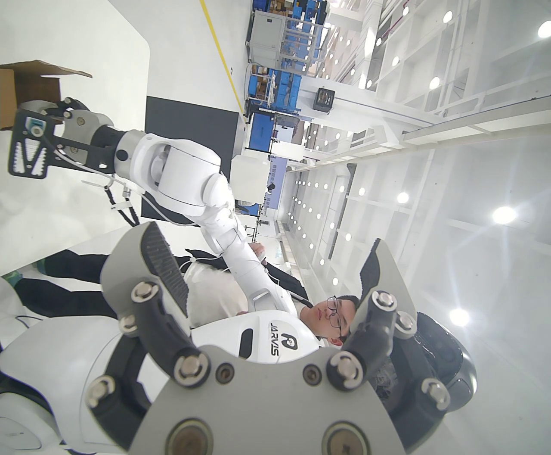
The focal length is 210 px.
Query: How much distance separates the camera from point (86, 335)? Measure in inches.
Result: 14.9
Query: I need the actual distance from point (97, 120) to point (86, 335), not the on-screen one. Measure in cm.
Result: 39.1
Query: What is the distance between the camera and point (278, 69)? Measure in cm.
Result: 563.8
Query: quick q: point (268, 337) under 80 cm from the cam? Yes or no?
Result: Yes
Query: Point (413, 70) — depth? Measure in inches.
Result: 191.1
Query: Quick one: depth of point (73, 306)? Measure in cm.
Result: 83.1
